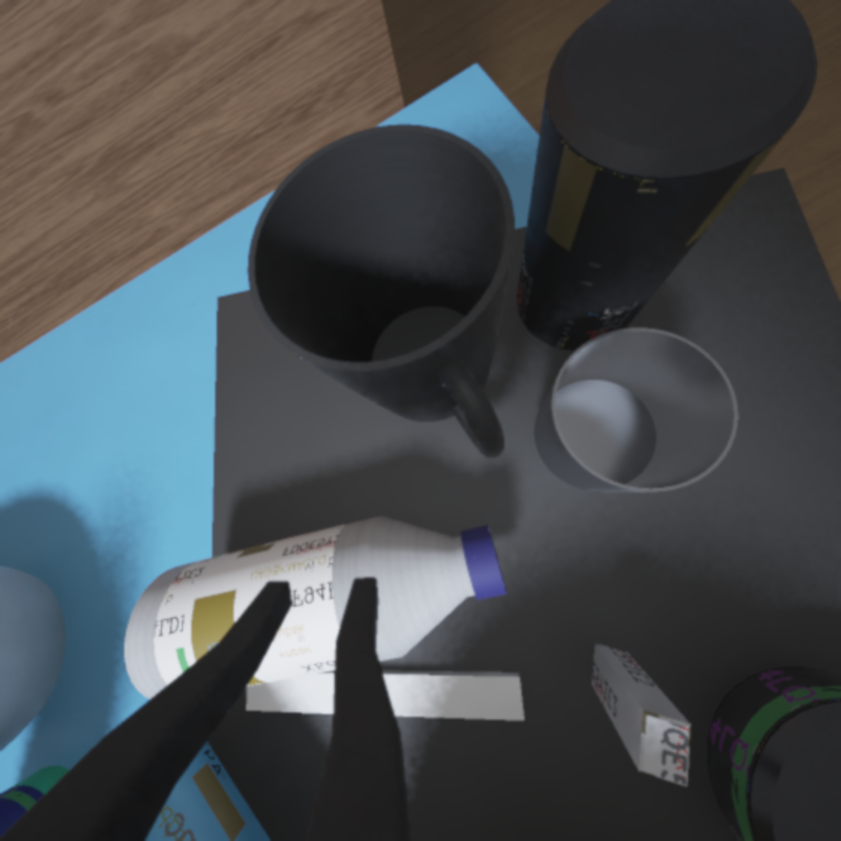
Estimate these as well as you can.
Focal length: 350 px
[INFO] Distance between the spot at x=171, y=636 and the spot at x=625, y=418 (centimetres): 23.7
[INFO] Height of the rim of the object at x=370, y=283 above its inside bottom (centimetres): 10.6
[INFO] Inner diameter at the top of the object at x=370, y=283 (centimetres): 8.4
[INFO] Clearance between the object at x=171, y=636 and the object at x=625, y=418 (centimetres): 4.3
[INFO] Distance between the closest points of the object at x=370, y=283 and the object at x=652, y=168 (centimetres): 1.6
